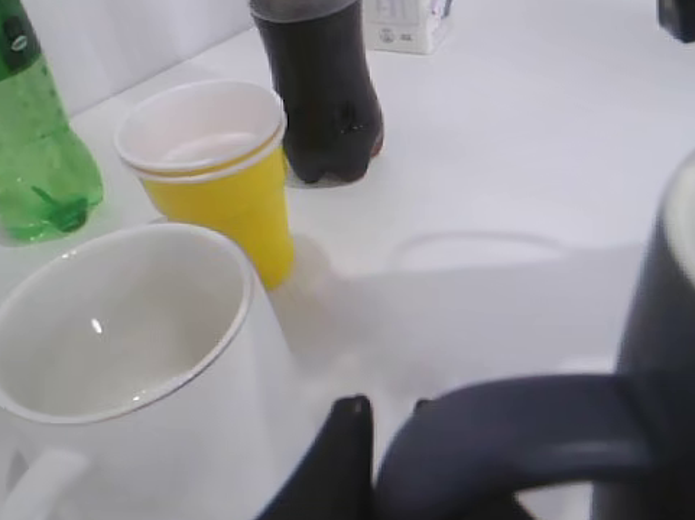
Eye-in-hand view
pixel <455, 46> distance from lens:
52 centimeters.
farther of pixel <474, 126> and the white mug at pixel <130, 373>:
Pixel <474, 126>.
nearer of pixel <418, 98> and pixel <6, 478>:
Pixel <6, 478>.
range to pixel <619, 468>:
8 centimeters.
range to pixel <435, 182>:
39 centimeters.
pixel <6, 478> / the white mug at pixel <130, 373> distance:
7 centimeters.
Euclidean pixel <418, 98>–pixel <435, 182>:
10 centimeters.
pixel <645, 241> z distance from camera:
33 centimeters.
